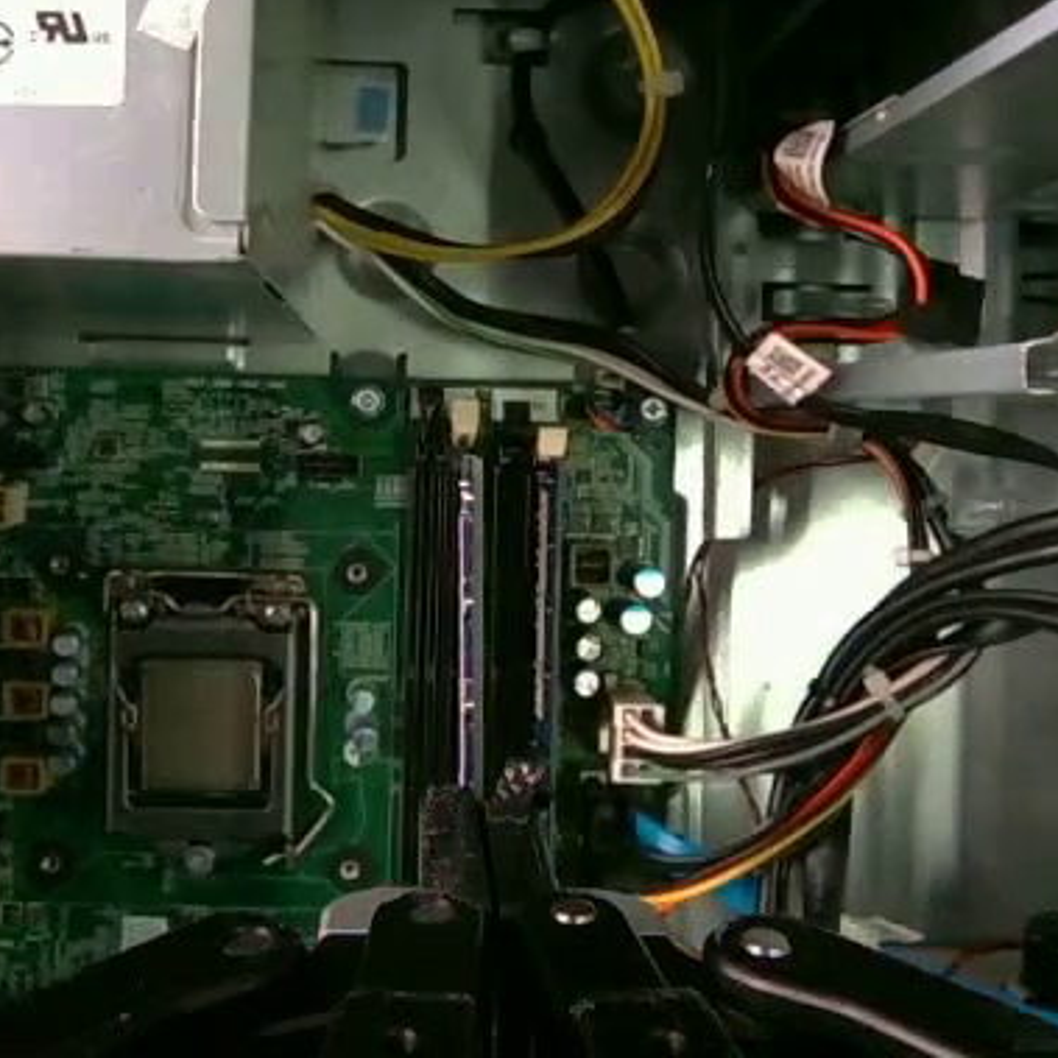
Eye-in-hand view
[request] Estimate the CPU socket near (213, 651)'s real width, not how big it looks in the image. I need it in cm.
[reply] 4.9
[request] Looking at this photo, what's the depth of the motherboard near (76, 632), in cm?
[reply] 27.5
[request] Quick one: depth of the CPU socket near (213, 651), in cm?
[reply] 27.4
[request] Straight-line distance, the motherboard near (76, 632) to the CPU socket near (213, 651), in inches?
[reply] 1.4
